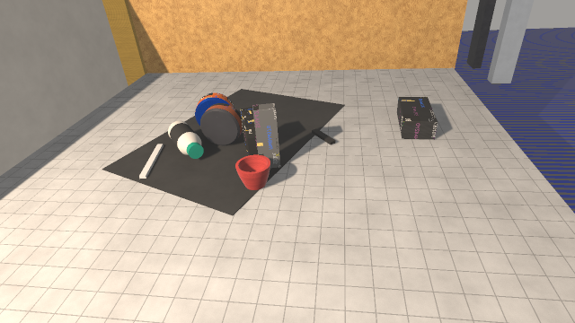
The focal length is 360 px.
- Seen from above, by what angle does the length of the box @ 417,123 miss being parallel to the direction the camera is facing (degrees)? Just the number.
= 12
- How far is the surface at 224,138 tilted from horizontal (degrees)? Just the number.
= 90
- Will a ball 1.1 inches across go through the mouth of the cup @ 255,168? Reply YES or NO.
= YES
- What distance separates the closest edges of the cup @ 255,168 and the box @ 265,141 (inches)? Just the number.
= 0.7
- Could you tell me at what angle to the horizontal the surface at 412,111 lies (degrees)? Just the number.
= 0
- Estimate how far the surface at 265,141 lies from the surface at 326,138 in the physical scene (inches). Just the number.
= 6.2
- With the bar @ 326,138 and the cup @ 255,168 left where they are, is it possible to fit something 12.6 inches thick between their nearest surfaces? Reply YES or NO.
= NO
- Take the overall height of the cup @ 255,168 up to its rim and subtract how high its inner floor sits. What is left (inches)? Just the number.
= 1.3
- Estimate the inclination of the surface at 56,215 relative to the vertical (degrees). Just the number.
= 90
